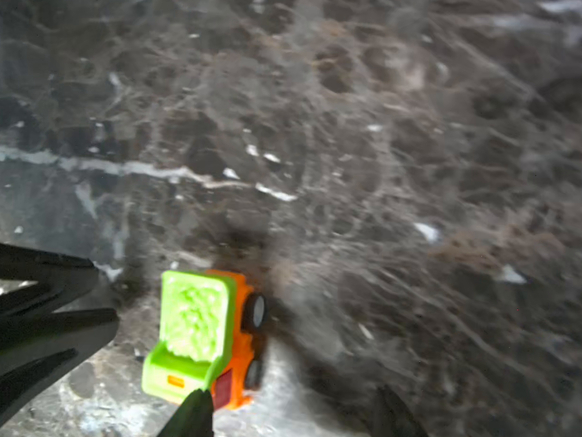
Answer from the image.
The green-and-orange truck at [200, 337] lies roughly 34mm from the fingertips.
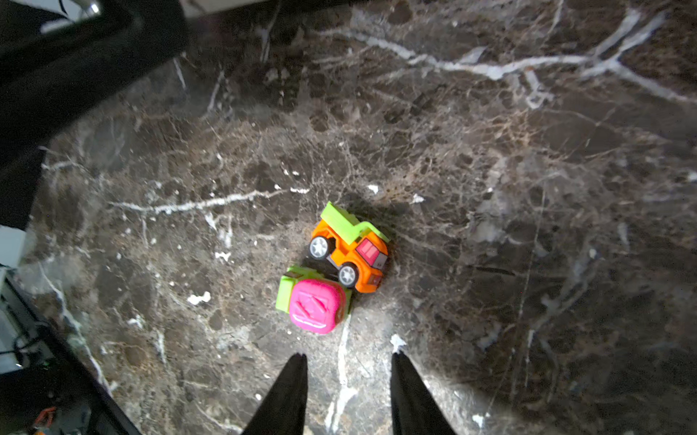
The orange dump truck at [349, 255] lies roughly 51mm from the fingertips.
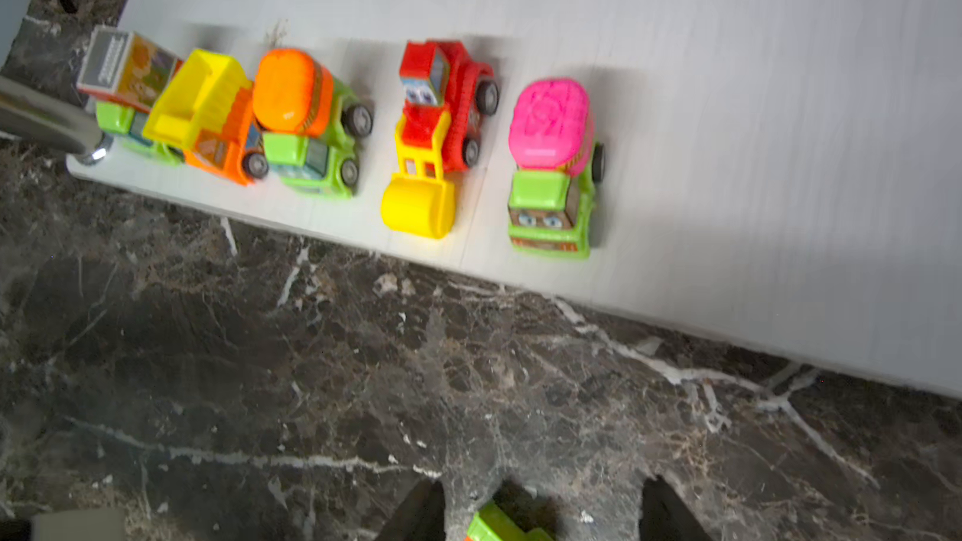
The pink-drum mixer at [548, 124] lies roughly 96mm from the fingertips.
